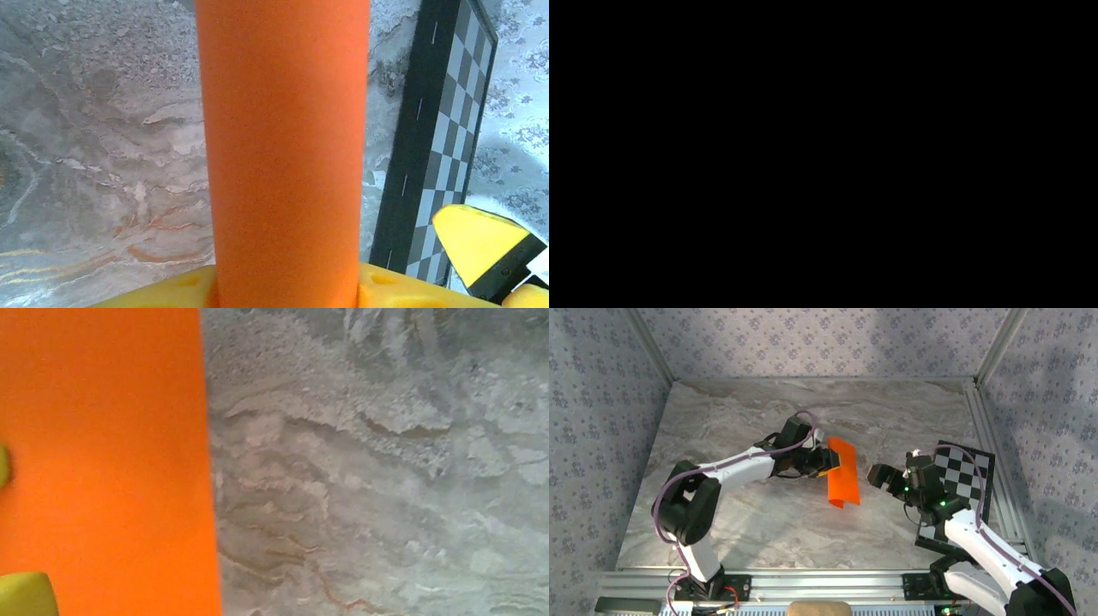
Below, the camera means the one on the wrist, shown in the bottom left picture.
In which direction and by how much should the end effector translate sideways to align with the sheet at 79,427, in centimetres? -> I'd say 7.9 cm left.
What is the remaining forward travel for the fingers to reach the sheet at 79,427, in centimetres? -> 8.9 cm or so.
